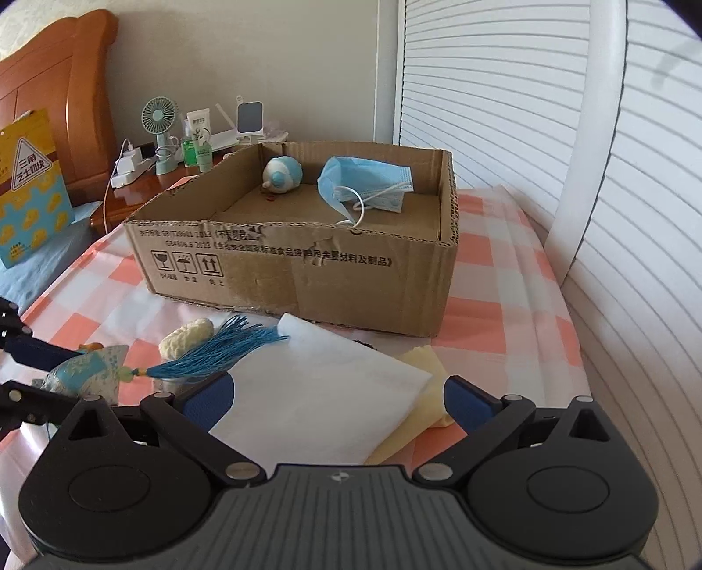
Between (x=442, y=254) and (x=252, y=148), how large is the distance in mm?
325

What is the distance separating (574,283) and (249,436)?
0.352 metres

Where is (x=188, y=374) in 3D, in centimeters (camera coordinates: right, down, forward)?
(-8.6, 4.2, 16.9)

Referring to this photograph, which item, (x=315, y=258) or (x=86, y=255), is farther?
(x=86, y=255)

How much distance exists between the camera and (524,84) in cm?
33.5

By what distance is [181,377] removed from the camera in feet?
0.553

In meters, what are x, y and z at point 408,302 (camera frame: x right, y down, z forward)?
(0.042, 0.001, 0.199)

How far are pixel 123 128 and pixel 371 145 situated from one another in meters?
0.916

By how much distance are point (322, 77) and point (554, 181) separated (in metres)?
0.777

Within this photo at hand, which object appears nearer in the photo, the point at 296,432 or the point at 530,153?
the point at 296,432

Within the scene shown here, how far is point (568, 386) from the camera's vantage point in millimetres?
179

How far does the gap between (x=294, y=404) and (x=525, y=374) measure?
0.499 ft

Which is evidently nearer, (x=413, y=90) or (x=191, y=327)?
(x=191, y=327)

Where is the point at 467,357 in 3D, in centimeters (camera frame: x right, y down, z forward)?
(8.6, 3.8, 20.5)

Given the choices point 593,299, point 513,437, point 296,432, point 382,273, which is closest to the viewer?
point 513,437

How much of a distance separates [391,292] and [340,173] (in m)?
0.164

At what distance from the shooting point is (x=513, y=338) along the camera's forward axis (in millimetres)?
216

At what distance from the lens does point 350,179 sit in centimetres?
33.7

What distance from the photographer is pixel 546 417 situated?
76 millimetres

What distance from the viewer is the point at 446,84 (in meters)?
0.559

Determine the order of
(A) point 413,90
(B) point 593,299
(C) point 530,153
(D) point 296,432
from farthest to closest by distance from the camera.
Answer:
(A) point 413,90
(C) point 530,153
(B) point 593,299
(D) point 296,432

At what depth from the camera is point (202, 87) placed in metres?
0.765

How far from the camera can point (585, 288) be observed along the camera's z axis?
0.278 metres
